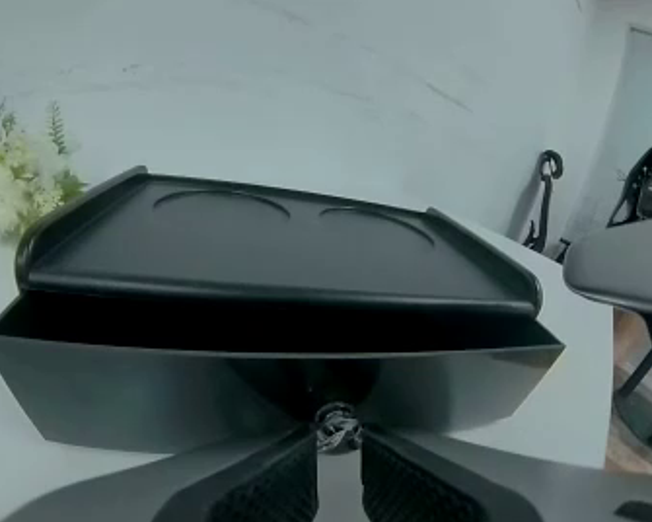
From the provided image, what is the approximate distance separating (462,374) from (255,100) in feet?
1.657

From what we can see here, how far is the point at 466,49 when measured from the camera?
714 millimetres

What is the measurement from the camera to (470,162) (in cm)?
101.1

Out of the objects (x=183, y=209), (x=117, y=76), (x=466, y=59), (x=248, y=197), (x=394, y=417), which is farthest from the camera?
(x=466, y=59)

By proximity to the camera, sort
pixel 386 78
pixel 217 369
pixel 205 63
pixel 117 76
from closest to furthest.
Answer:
1. pixel 217 369
2. pixel 117 76
3. pixel 205 63
4. pixel 386 78

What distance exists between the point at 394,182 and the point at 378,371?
748 millimetres

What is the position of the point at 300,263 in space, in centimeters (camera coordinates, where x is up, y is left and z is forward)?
(-0.1, 1.1, 13.1)

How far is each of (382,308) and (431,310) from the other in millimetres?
24

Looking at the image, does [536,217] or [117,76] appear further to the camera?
[536,217]

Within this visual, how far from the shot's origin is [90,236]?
12.2 centimetres

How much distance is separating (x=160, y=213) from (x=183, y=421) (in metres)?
0.104

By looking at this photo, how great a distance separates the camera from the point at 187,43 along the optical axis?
1.167ft

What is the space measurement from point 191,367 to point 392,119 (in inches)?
28.50

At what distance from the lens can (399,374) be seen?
10.5 centimetres

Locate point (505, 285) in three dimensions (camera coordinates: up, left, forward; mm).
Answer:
(-12, -96, 142)

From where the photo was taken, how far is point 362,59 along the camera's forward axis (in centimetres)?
54.4

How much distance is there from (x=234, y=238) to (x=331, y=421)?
0.092 meters

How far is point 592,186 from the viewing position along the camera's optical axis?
5.701 ft

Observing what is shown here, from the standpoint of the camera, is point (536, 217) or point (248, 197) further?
point (536, 217)

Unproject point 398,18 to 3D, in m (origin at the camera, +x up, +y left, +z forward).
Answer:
(0.532, -0.150, 0.540)

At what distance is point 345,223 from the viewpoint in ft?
0.579

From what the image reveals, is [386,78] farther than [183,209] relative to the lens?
Yes

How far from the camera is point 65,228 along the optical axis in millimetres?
113
